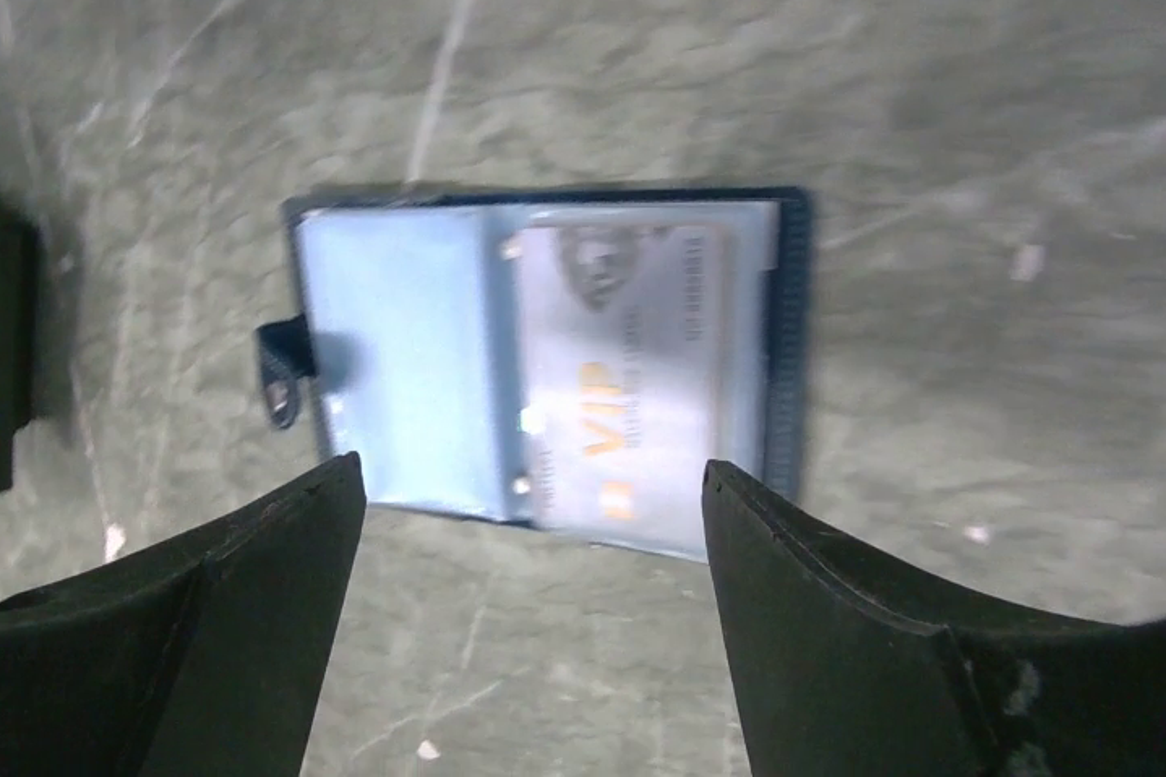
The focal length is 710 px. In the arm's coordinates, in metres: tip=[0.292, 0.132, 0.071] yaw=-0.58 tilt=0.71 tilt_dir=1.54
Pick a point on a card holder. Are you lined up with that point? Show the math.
Card holder: pixel (545, 339)
Going straight down, the gripper lands at: (609, 408)
Error right in the image ≈ -0.019 m
Error up in the image ≈ 0.018 m
Image right, in the arm's axes = (cos(yaw), sin(yaw)) = (cos(-0.58), sin(-0.58)) = (0.836, -0.548)
Image up, in the arm's axes = (-sin(yaw), cos(yaw)) = (0.548, 0.836)
Move = error right × image right + error up × image up = -0.019 × (0.836, -0.548) + 0.018 × (0.548, 0.836) = (-0.006, 0.025) m
Goal = tip + move = (0.292, 0.132) + (-0.006, 0.025) = (0.286, 0.157) m
Length of the move = √((-0.006)² + 0.025²) = 0.026 m
Lined up (within 0.02 m)? 0.026 ≥ 0.02, so no
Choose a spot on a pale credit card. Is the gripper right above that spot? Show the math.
Pale credit card: pixel (621, 283)
Going straight down, the gripper lands at: (609, 408)
Error right in the image ≈ 0.003 m
Error up in the image ≈ 0.034 m
Image right, in the arm's axes = (cos(yaw), sin(yaw)) = (cos(-0.58), sin(-0.58)) = (0.836, -0.548)
Image up, in the arm's axes = (-sin(yaw), cos(yaw)) = (0.548, 0.836)
Move = error right × image right + error up × image up = 0.003 × (0.836, -0.548) + 0.034 × (0.548, 0.836) = (0.021, 0.027) m
Goal = tip + move = (0.292, 0.132) + (0.021, 0.027) = (0.313, 0.159) m
Length of the move = √(0.021² + 0.027²) = 0.034 m
Lined up (within 0.02 m)? 0.034 ≥ 0.02, so no
